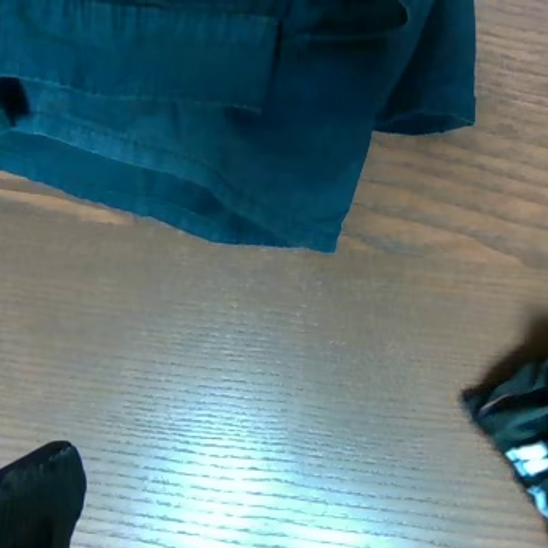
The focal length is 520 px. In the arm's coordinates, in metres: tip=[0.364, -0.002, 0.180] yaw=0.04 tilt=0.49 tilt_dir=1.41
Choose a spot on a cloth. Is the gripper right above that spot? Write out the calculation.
Cloth: at (190, 109)
Going straight down, the gripper lands at: (288, 353)
Gap right in the image ≈ -0.050 m
Gap up in the image ≈ 0.121 m
Image right, in the arm's axes = (cos(yaw), sin(yaw)) = (cos(0.04), sin(0.04)) = (0.999, 0.040)
Image up, in the arm's axes = (-sin(yaw), cos(yaw)) = (-0.040, 0.999)
Move = gap right × image right + gap up × image up = -0.050 × (0.999, 0.040) + 0.121 × (-0.040, 0.999) = (-0.055, 0.119) m
New position = tip + move = (0.364, -0.002) + (-0.055, 0.119) = (0.309, 0.117) m
Distance to move = √((-0.055)² + 0.119²) = 0.131 m
Lined up (within 0.02 m)? 0.131 ≥ 0.02, so no
